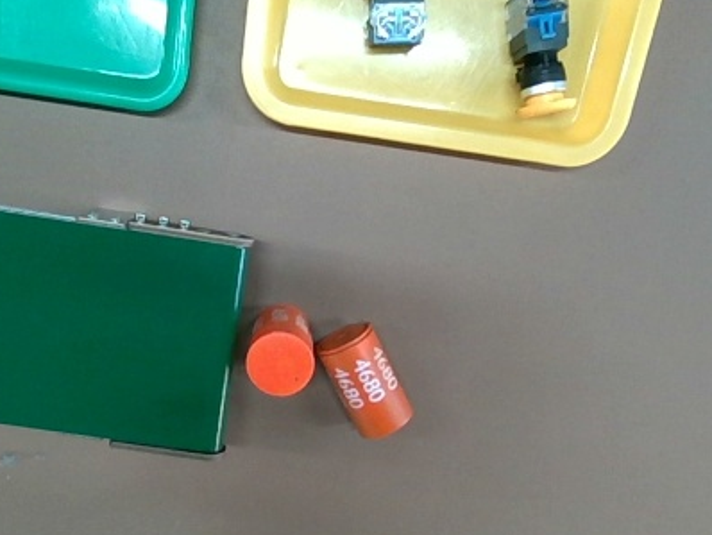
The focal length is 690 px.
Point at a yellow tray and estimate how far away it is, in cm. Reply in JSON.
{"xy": [306, 110], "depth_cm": 46.8}
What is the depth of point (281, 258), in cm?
52.5
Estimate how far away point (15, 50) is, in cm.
47.8
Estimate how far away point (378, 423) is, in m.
0.524
